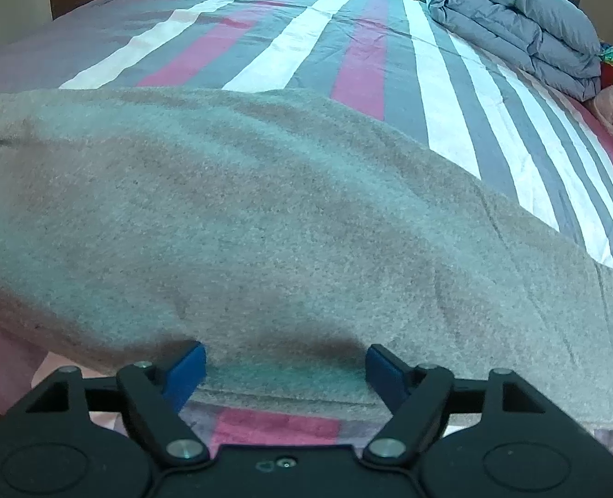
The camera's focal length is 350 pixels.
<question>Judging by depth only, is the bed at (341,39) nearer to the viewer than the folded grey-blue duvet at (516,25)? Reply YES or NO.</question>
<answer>YES</answer>
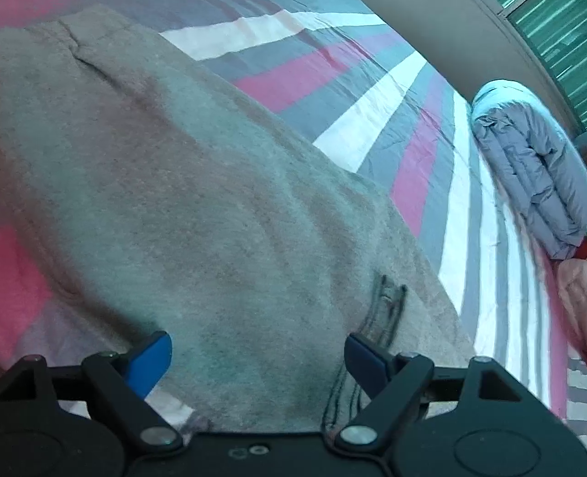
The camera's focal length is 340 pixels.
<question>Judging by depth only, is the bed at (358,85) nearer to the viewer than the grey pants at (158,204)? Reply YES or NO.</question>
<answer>NO</answer>
